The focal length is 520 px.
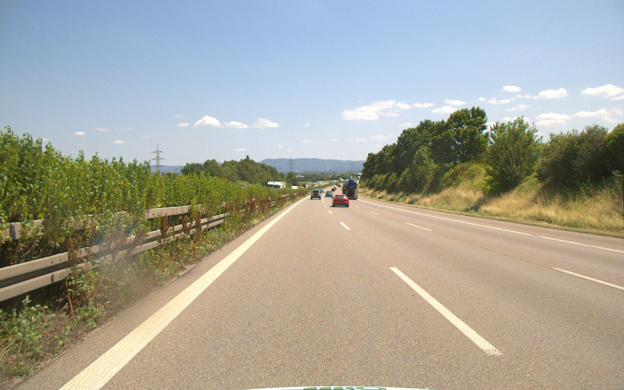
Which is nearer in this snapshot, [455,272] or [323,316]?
[323,316]

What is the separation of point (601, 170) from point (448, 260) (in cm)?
2776

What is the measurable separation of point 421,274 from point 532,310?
3.15 m

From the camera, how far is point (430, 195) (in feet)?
241

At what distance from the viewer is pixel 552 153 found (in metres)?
39.2

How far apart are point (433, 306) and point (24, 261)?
199 inches

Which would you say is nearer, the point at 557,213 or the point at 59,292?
the point at 59,292

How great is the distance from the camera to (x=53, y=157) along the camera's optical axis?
246 inches

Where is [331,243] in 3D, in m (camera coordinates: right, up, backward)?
(0.43, -1.52, -16.06)

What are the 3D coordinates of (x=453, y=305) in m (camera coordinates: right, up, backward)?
(1.92, -1.52, -7.36)

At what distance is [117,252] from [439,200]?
62.6 meters

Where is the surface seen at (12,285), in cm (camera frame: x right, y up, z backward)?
(-308, -90, -530)

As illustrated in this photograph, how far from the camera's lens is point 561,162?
38563 mm

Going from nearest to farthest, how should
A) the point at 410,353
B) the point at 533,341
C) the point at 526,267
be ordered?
the point at 410,353, the point at 533,341, the point at 526,267

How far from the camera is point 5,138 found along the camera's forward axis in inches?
224

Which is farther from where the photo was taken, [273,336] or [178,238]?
[178,238]

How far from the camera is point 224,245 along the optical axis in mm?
14965

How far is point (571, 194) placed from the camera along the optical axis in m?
36.0

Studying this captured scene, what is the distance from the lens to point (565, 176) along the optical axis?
128 feet

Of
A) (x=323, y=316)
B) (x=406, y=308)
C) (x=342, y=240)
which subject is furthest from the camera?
(x=342, y=240)

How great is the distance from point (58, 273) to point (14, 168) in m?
1.37

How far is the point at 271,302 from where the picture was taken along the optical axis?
24.4ft

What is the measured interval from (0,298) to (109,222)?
99.5 inches
